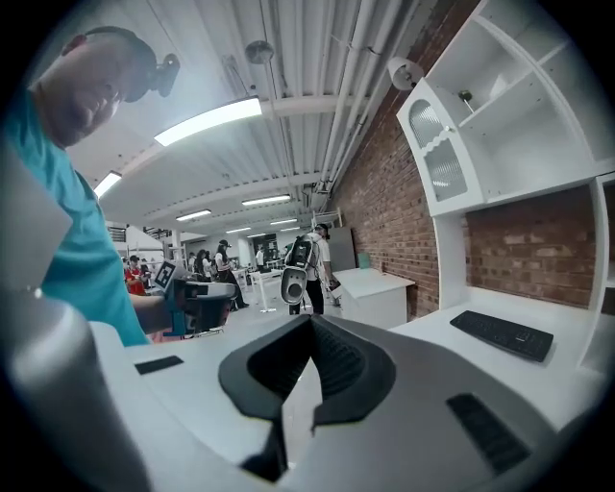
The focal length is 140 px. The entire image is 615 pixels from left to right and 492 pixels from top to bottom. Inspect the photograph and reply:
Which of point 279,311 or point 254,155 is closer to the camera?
point 254,155

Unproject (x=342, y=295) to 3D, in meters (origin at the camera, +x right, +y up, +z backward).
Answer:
(0.441, -0.713, -2.003)

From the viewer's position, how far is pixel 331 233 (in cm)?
266.7

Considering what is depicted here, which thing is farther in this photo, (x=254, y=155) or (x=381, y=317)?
(x=254, y=155)

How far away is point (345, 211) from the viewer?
301.6 cm

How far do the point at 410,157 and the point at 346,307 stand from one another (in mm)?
1919

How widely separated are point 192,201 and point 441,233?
4571 millimetres

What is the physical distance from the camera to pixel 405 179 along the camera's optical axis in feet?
3.592

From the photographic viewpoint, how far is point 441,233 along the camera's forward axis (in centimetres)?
59.6

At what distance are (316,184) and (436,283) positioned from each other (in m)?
3.101

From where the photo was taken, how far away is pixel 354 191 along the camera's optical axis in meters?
2.345

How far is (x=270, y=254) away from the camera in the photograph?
421.9 centimetres

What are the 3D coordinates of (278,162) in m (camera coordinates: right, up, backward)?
(-0.650, 1.607, -2.558)

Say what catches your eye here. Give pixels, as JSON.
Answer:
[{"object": "keyboard", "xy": [500, 333]}]

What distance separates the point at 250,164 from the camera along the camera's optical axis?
2.427 m

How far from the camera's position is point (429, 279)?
39.66 inches

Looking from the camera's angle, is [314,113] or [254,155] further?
[254,155]

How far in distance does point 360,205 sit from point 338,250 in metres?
0.913
